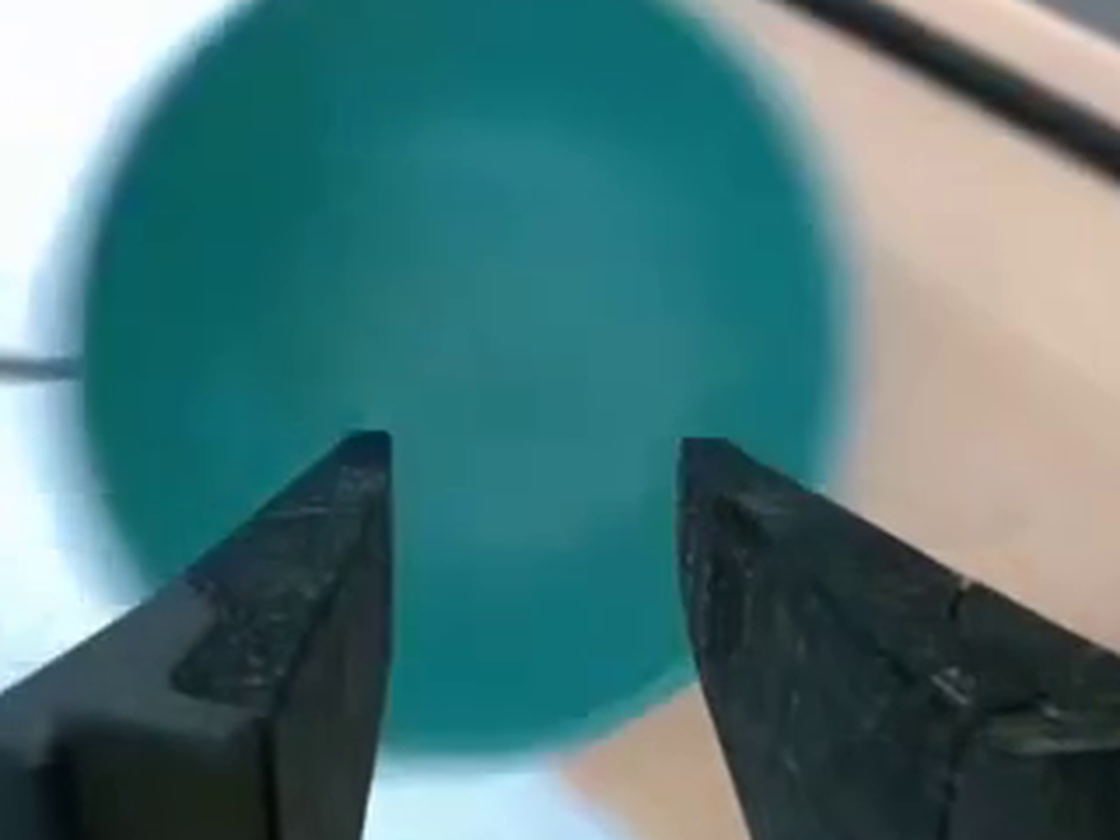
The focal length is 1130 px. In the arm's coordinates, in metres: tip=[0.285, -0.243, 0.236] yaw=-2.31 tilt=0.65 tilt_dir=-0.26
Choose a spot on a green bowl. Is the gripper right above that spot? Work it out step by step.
Green bowl: pixel (463, 232)
Where the gripper would land: (725, 511)
Offset right in the picture ≈ -0.060 m
Offset up in the picture ≈ 0.071 m
Picture right, in the arm's axes = (cos(yaw), sin(yaw)) = (cos(-2.31), sin(-2.31)) = (-0.674, -0.739)
Picture up, in the arm's axes = (-sin(yaw), cos(yaw)) = (0.739, -0.674)
Move = offset right * picture right + offset up * picture up = -0.060 * (-0.674, -0.739) + 0.071 * (0.739, -0.674) = (0.093, -0.004) m
Goal = tip + move = (0.285, -0.243) + (0.093, -0.004) = (0.378, -0.247) m
Length of the move = sqrt(0.093^2 + (-0.004)^2) = 0.093 m
Lined up (within 0.02 m)? 0.093 >= 0.02, so no
